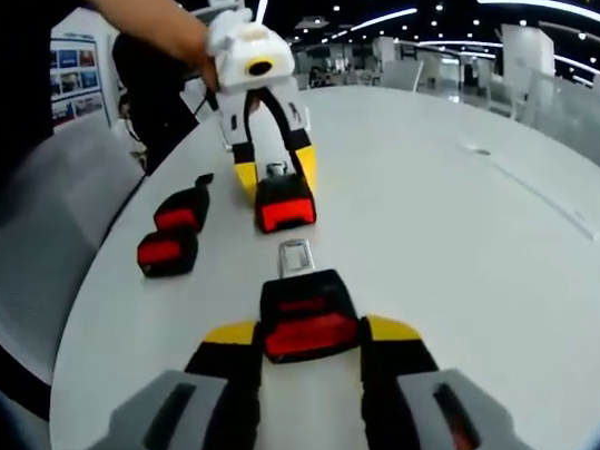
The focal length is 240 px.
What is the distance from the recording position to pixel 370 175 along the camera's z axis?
28.8 centimetres

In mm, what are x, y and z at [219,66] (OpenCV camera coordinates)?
(-76, -148, 175)

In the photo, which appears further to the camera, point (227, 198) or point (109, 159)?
point (109, 159)

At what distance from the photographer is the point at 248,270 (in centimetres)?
18.1

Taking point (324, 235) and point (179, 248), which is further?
point (324, 235)

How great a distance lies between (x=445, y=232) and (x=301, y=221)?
0.133 m

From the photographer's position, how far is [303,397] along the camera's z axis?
3.92 inches

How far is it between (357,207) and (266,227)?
94 mm

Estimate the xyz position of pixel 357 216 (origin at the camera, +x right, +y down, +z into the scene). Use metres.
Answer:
(0.055, -0.008, 0.220)

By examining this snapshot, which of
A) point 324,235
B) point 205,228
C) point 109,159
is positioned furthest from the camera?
point 109,159

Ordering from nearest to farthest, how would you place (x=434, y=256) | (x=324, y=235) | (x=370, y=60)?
1. (x=434, y=256)
2. (x=324, y=235)
3. (x=370, y=60)

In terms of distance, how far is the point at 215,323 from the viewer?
142 mm

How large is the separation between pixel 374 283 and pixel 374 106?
0.742 m

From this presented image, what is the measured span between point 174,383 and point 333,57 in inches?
277.01

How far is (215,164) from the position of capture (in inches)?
15.74

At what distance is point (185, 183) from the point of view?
1.148 feet

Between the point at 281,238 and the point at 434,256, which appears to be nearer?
the point at 434,256

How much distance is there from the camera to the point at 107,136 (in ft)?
1.100

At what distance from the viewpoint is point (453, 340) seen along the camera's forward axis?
108mm

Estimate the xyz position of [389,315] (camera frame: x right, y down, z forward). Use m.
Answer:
(0.055, 0.057, 0.133)

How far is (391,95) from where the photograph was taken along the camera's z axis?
98.1 centimetres

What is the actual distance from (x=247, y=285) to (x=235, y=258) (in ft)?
0.110

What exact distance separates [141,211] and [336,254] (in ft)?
0.952
